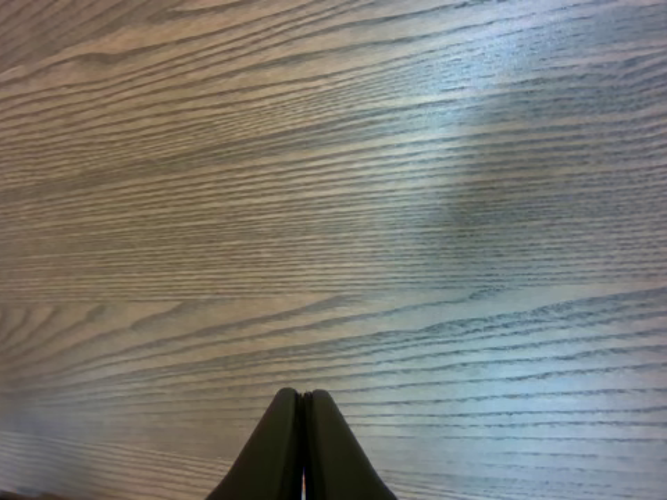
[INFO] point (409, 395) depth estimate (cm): 25.1
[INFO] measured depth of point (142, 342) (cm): 30.6
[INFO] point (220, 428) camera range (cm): 30.5
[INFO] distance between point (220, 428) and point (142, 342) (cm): 8.0
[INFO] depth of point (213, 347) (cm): 28.7
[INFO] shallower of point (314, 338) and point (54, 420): point (314, 338)
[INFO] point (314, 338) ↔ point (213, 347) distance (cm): 7.3
